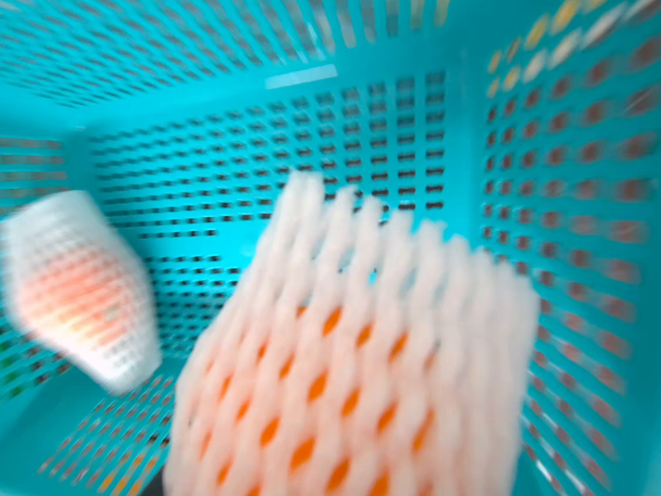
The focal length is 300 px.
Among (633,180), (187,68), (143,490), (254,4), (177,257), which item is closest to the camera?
(143,490)

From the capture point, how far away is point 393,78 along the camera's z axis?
17.0 cm

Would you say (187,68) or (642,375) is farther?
(187,68)

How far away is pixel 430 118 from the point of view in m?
0.172

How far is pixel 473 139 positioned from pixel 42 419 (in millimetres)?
335

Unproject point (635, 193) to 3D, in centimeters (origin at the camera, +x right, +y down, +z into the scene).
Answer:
(7.9, -1.3, 8.5)

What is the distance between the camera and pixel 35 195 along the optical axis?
0.201 m

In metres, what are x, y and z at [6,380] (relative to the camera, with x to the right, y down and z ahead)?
(-0.232, 0.088, 0.191)

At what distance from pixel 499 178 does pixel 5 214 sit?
30.9 centimetres

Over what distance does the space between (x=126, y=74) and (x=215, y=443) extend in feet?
0.673

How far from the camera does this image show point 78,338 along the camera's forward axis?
18.8cm

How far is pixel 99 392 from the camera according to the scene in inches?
8.44

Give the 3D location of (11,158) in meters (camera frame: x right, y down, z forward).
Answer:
(-0.223, -0.058, 0.188)

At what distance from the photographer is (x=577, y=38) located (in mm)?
100

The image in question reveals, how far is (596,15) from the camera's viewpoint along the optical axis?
0.093 m

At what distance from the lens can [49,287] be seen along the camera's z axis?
0.176 metres

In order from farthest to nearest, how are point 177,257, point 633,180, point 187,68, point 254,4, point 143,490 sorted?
point 177,257 → point 187,68 → point 254,4 → point 633,180 → point 143,490

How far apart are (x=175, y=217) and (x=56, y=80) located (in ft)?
0.340

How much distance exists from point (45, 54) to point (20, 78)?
0.042m

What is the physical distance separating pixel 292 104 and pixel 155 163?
11.4cm

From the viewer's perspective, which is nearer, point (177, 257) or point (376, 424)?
point (376, 424)

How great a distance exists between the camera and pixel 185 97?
19.3 centimetres

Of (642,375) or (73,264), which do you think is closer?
(642,375)
